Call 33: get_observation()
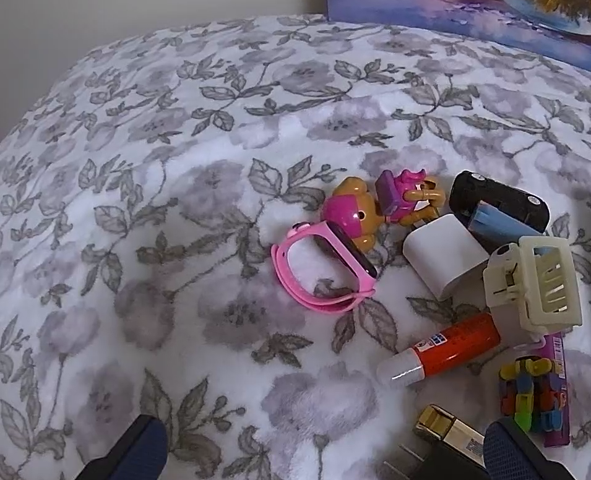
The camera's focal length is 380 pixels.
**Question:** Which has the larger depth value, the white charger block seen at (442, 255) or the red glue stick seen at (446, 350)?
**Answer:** white charger block

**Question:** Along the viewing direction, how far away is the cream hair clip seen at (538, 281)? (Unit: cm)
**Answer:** 17.2

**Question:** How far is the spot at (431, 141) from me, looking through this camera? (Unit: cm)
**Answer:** 31.4

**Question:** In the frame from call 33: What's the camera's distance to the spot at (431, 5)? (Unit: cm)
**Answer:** 42.4

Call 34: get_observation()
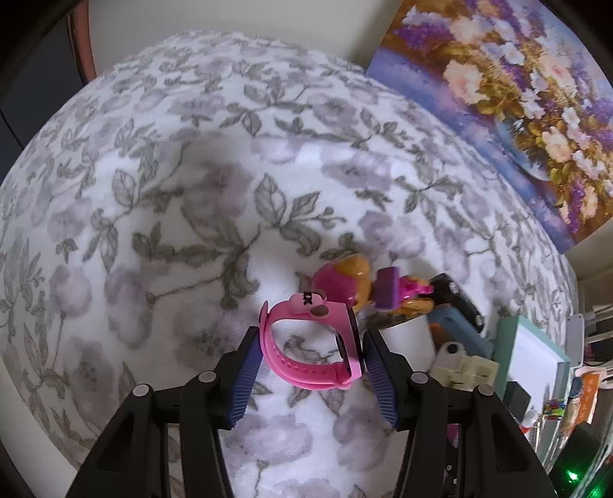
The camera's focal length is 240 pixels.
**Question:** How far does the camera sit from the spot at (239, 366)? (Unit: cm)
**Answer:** 7.7

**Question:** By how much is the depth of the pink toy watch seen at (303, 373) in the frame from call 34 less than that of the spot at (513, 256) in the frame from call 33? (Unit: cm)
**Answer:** 5.8

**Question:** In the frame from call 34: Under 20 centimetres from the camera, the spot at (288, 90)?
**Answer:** no

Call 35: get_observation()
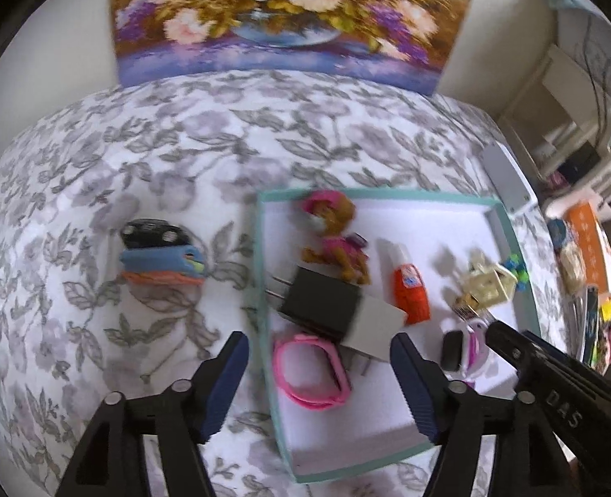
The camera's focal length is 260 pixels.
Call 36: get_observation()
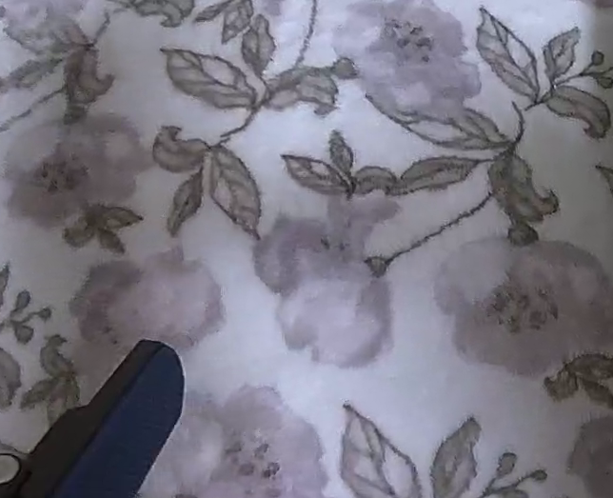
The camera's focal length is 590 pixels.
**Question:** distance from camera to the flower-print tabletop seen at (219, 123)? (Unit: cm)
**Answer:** 25.8

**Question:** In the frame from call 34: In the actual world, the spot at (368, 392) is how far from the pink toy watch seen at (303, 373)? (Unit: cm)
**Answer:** 7.0

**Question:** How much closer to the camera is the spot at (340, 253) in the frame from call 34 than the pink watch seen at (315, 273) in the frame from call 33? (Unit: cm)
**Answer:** 6.8

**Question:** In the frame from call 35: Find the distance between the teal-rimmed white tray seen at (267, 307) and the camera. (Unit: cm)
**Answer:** 19.3

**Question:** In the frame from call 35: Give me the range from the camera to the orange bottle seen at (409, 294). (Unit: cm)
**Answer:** 19.8

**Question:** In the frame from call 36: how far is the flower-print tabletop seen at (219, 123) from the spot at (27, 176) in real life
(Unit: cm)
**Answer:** 9.9

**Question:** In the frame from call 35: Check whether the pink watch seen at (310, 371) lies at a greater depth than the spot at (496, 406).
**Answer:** yes

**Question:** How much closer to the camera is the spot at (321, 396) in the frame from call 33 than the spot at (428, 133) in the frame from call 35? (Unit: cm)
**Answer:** 10.9

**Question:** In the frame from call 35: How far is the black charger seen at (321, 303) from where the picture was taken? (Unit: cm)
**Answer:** 17.8

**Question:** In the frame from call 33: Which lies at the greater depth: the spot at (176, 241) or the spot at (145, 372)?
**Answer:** spot at (176, 241)

